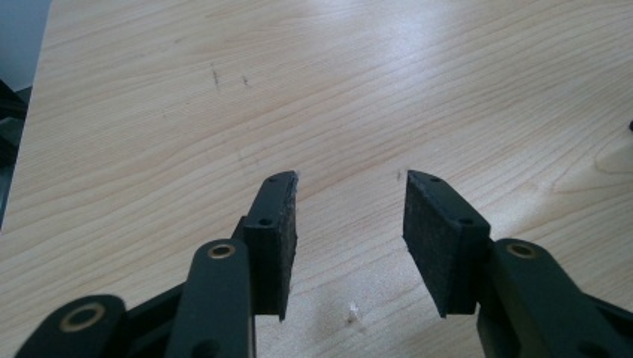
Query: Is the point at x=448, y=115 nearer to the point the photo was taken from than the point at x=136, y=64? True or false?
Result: true
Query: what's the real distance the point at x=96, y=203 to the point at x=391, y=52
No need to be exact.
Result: My estimate is 222 millimetres.
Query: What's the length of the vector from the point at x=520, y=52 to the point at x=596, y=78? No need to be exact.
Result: It comes to 47 millimetres.
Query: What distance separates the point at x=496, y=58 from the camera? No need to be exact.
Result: It's about 221 millimetres away.
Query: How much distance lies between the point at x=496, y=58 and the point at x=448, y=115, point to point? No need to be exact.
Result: They're about 66 millimetres apart.
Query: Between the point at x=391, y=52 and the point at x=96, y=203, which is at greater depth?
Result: The point at x=391, y=52 is the more distant one.
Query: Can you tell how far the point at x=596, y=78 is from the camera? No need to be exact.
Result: Around 199 millimetres.
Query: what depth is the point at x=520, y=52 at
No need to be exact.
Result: Depth: 221 millimetres.
